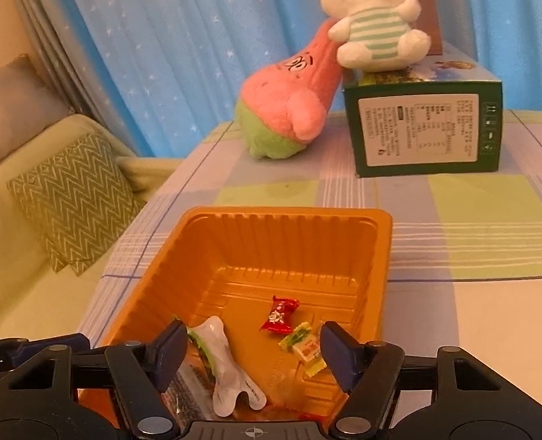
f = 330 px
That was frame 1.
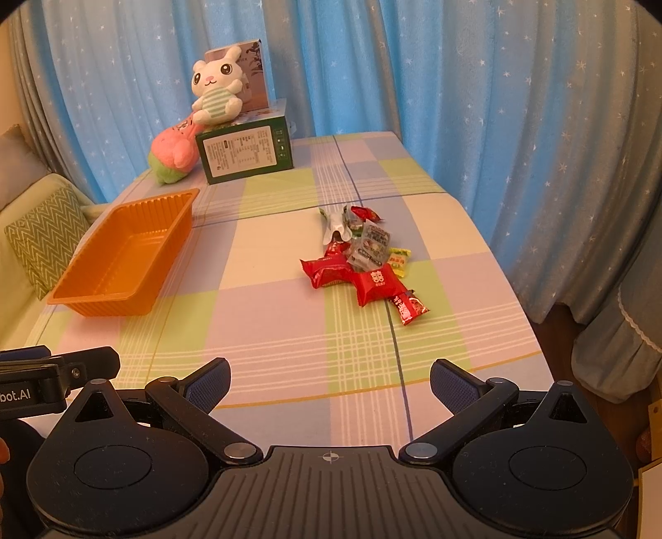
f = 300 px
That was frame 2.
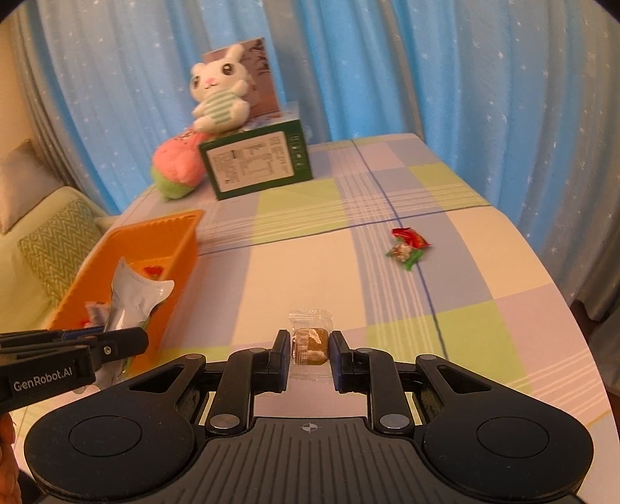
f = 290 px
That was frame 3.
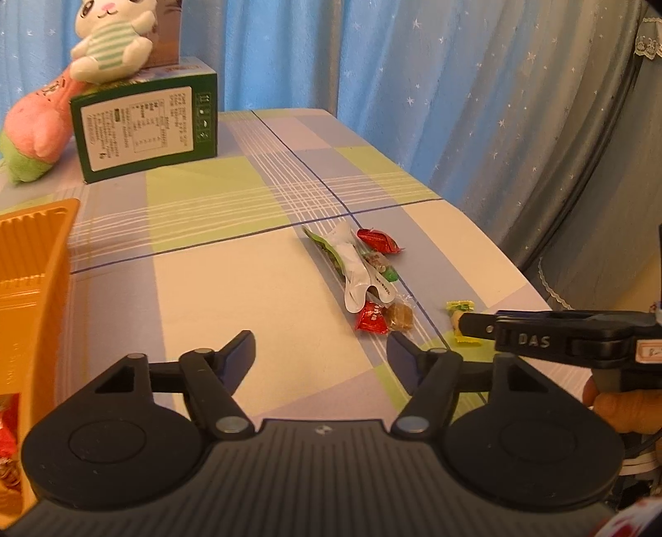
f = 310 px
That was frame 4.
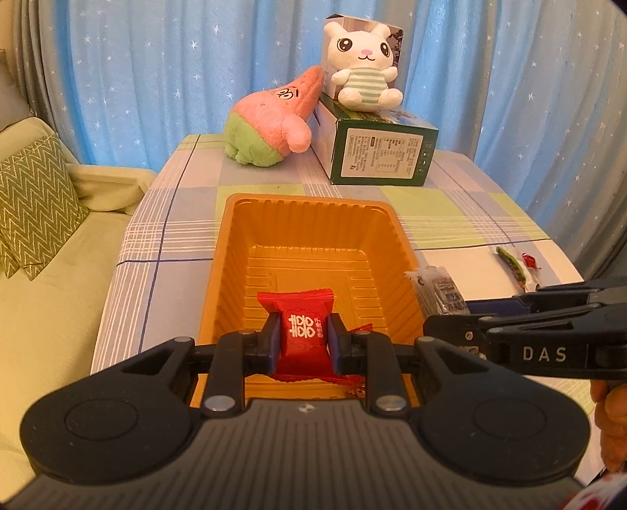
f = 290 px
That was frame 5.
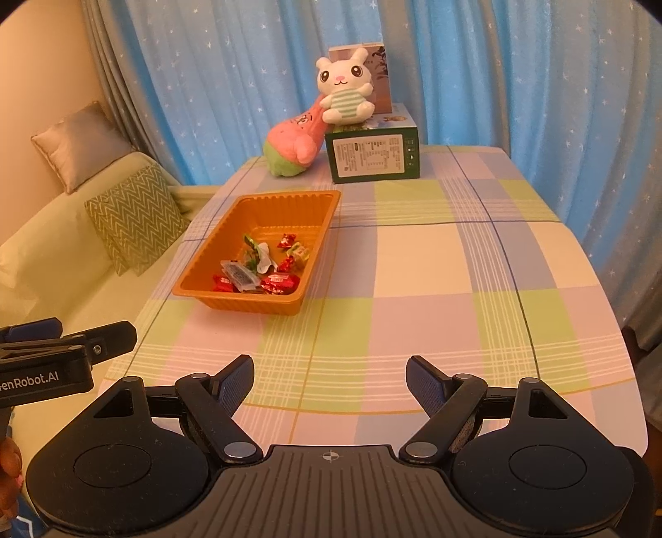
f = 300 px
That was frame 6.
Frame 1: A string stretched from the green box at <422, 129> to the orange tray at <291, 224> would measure 8.4 inches.
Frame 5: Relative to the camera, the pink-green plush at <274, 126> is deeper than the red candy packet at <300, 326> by 14.1 inches.
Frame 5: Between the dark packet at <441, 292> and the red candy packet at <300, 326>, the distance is 4.3 inches.
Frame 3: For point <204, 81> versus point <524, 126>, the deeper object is point <524, 126>.
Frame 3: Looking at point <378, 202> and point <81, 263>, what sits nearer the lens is point <378, 202>.
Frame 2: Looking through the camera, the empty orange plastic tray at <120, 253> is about 20.1 inches away.
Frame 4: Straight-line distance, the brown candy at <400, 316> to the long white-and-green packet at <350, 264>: 2.5 inches.
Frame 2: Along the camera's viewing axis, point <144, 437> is 2.1 inches out.
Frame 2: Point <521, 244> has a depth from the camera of 42.0 inches.
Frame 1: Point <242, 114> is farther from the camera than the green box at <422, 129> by 5.3 inches.
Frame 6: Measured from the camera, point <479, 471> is 1.9 inches away.
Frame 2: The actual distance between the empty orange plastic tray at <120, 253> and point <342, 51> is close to 32.1 inches.
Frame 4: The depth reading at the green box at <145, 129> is 13.0 inches.
